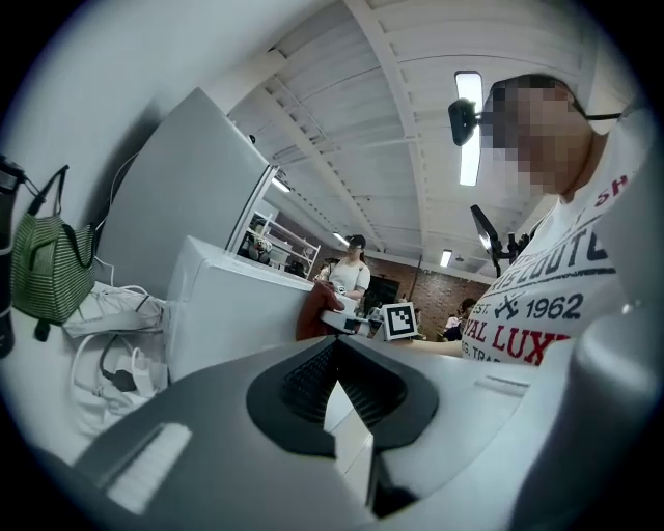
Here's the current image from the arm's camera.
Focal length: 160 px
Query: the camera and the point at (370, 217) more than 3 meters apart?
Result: Yes
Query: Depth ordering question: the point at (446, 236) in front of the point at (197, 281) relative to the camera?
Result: No
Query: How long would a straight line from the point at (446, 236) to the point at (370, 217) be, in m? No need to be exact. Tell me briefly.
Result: It's about 1.9 meters.
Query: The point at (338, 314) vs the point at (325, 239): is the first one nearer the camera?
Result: Yes
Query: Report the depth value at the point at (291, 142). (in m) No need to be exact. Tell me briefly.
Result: 2.2 meters or so.
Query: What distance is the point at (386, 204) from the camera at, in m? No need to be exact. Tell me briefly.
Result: 3.1 meters from the camera.
